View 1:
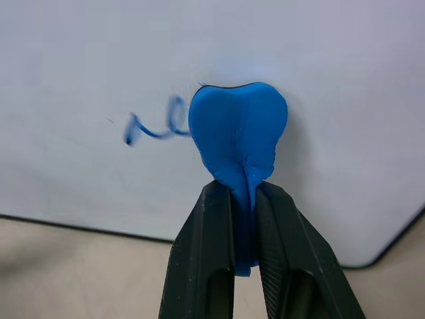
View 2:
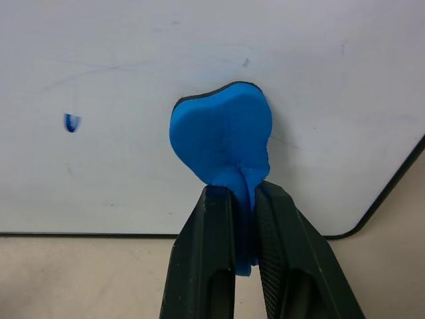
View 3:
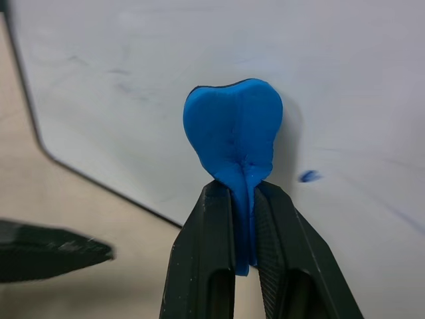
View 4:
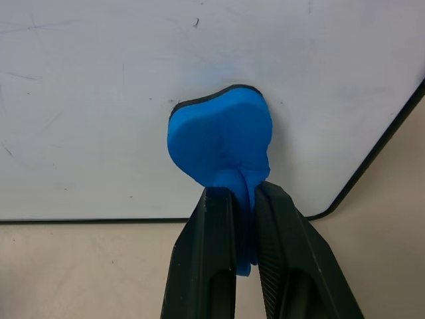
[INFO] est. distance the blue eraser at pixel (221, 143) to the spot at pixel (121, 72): 3.9 cm
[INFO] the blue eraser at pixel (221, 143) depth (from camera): 8.3 cm
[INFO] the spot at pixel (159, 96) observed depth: 9.1 cm
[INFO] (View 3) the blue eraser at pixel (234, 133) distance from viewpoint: 8.9 cm
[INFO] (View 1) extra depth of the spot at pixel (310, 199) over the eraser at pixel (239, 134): 3.2 cm
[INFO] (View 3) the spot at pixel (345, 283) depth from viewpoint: 6.0 cm
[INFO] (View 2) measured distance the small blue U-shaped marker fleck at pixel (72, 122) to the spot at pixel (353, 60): 10.5 cm
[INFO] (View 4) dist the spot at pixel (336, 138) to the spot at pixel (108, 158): 9.3 cm
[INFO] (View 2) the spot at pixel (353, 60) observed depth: 8.6 cm
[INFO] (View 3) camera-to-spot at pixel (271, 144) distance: 9.2 cm
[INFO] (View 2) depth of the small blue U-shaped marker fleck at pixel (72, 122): 10.3 cm
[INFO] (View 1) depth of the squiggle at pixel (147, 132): 11.7 cm
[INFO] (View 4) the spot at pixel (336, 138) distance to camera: 10.4 cm
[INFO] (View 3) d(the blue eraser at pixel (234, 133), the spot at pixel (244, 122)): 0.5 cm
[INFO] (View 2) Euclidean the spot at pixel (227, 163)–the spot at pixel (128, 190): 6.0 cm
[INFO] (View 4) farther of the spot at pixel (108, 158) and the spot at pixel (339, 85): the spot at pixel (108, 158)
